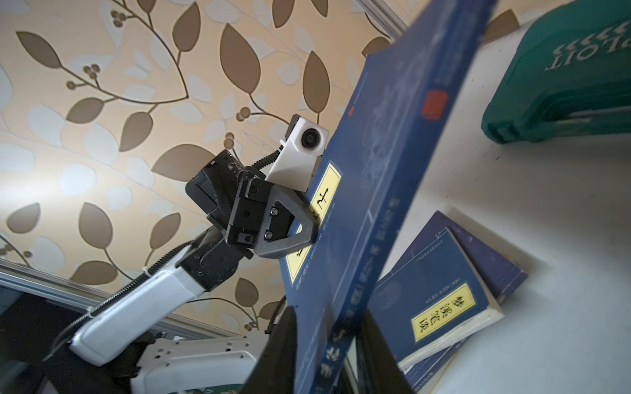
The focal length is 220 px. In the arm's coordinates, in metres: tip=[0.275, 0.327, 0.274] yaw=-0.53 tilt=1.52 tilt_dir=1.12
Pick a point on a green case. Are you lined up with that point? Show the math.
Green case: at (564, 91)
Where the gripper would land, going straight down: (322, 318)
Error right in the image ≈ 0.203 m
Error up in the image ≈ 0.229 m
Image right, in the arm's axes = (cos(yaw), sin(yaw)) = (cos(-0.53), sin(-0.53)) = (0.863, -0.506)
Image up, in the arm's axes = (-sin(yaw), cos(yaw)) = (0.506, 0.863)
Move = error right * image right + error up * image up = 0.203 * (0.863, -0.506) + 0.229 * (0.506, 0.863) = (0.291, 0.095) m
Target = tip + move = (0.275, 0.327) + (0.291, 0.095) = (0.566, 0.422) m
Distance to move = sqrt(0.291^2 + 0.095^2) = 0.306 m
Lined up (within 0.02 m)? 0.306 >= 0.02, so no
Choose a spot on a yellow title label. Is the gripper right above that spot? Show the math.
Yellow title label: at (458, 301)
Where the gripper would land, going straight down: (322, 318)
Error right in the image ≈ -0.028 m (as if seen from straight overhead; perspective puts the point's pixel right of the landing spot)
Error up in the image ≈ 0.103 m
Image right, in the arm's axes = (cos(yaw), sin(yaw)) = (cos(-0.53), sin(-0.53)) = (0.863, -0.506)
Image up, in the arm's axes = (-sin(yaw), cos(yaw)) = (0.506, 0.863)
Move = error right * image right + error up * image up = -0.028 * (0.863, -0.506) + 0.103 * (0.506, 0.863) = (0.028, 0.103) m
Target = tip + move = (0.275, 0.327) + (0.028, 0.103) = (0.303, 0.430) m
Distance to move = sqrt(0.028^2 + 0.103^2) = 0.107 m
Lined up (within 0.02 m)? 0.107 >= 0.02, so no
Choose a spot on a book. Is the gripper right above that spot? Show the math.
Book: at (432, 301)
Where the gripper would land, going straight down: (322, 318)
Error right in the image ≈ -0.059 m (as if seen from straight overhead; perspective puts the point's pixel right of the landing spot)
Error up in the image ≈ 0.121 m
Image right, in the arm's axes = (cos(yaw), sin(yaw)) = (cos(-0.53), sin(-0.53)) = (0.863, -0.506)
Image up, in the arm's axes = (-sin(yaw), cos(yaw)) = (0.506, 0.863)
Move = error right * image right + error up * image up = -0.059 * (0.863, -0.506) + 0.121 * (0.506, 0.863) = (0.010, 0.134) m
Target = tip + move = (0.275, 0.327) + (0.010, 0.134) = (0.285, 0.461) m
Distance to move = sqrt(0.010^2 + 0.134^2) = 0.134 m
Lined up (within 0.02 m)? 0.134 >= 0.02, so no
